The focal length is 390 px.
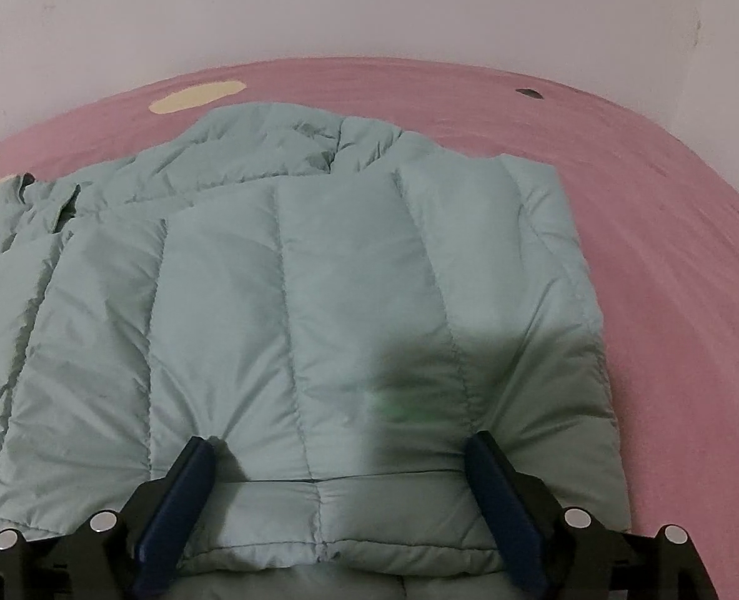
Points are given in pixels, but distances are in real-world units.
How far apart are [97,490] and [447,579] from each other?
10.4 centimetres

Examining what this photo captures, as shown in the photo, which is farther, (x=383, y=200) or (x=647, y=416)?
(x=383, y=200)

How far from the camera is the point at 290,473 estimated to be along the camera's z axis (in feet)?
0.315

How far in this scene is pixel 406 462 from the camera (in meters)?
0.101

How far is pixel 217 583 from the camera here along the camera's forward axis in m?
0.073

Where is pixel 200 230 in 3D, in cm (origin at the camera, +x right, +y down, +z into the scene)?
(-7.4, -3.3, 15.7)

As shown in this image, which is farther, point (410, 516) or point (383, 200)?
point (383, 200)

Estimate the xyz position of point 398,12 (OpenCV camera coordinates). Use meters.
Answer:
(0.051, -0.410, 0.428)

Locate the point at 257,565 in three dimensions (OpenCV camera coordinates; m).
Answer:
(-0.028, 0.068, 0.078)

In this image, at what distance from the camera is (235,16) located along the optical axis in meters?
0.408

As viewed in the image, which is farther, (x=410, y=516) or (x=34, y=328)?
(x=34, y=328)

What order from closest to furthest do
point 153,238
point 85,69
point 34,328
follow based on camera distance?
point 34,328 < point 153,238 < point 85,69

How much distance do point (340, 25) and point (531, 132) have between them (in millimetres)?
326

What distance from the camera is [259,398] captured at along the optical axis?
0.109 meters

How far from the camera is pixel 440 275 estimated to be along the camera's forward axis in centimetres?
14.2

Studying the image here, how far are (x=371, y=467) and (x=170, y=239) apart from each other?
0.129 meters

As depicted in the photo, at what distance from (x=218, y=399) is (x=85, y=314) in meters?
0.071

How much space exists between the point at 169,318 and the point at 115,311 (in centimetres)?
2.5

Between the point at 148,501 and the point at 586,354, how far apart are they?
14.2cm

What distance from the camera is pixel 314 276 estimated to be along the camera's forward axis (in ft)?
0.460

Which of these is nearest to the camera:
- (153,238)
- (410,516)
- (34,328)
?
(410,516)

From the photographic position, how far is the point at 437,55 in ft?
1.569

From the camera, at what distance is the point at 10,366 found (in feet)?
0.323
